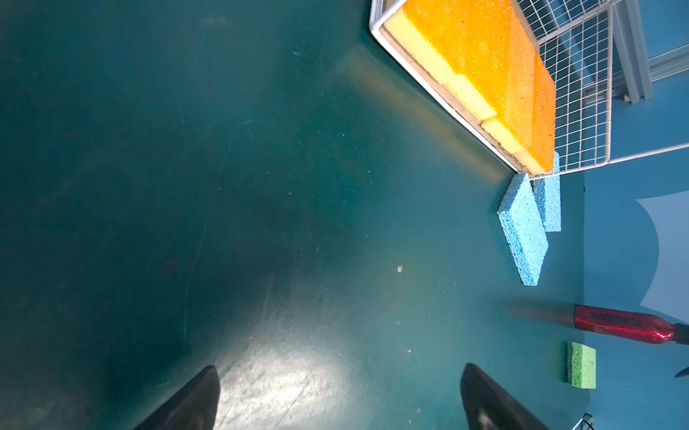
If the end effector travels 6 inches straight along where it's pointed, does it stop short of the blue sponge at pixel <518, 212>?

yes

How far should you strafe to line up with the blue sponge at pixel <518, 212>? Answer in a sentence.

Laterally, the blue sponge at pixel <518, 212> lies away from the gripper tips by 8.4 inches right.

